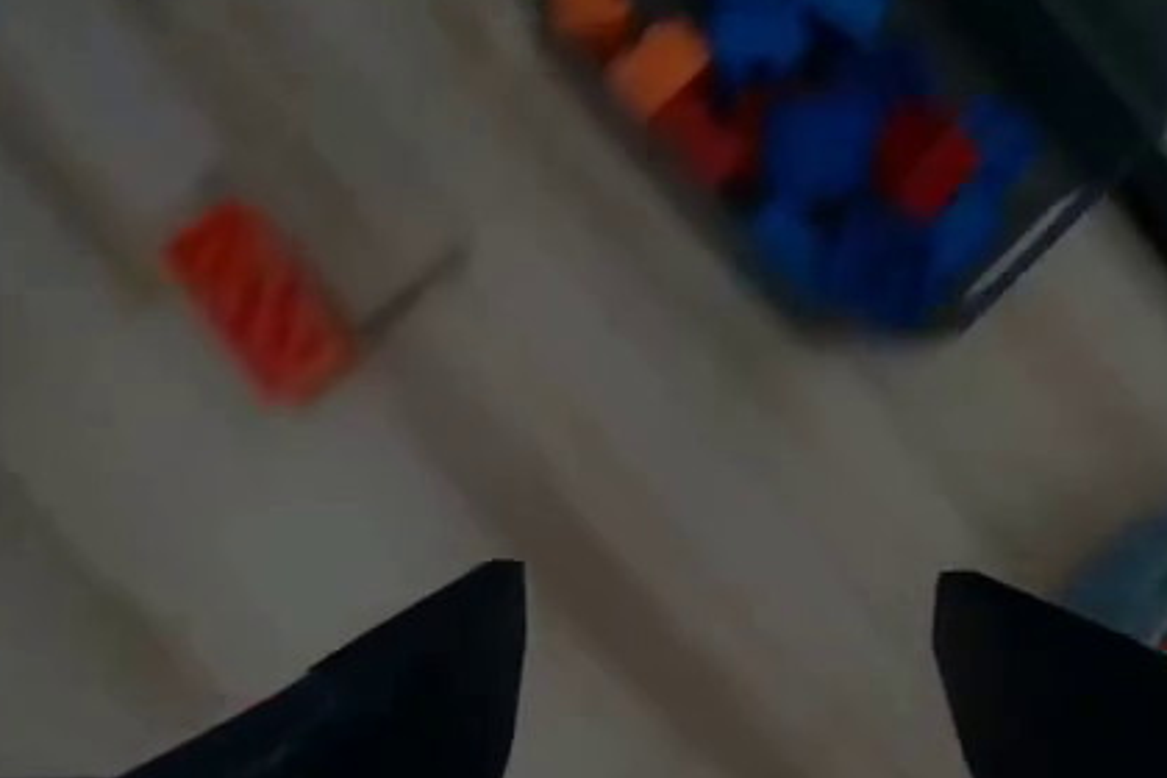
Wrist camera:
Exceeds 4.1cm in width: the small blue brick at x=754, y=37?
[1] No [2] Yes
[1] No

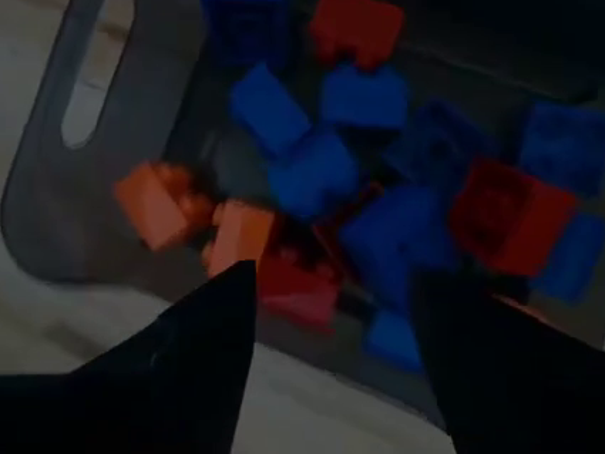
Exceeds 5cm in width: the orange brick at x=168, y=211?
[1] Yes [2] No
[2] No

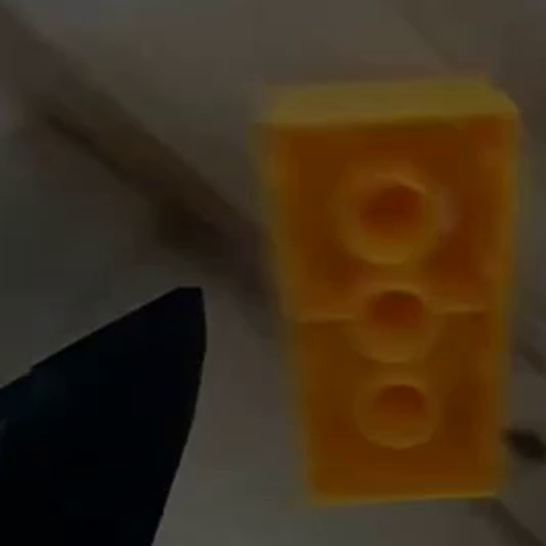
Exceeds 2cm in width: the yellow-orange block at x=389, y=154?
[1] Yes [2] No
[1] Yes

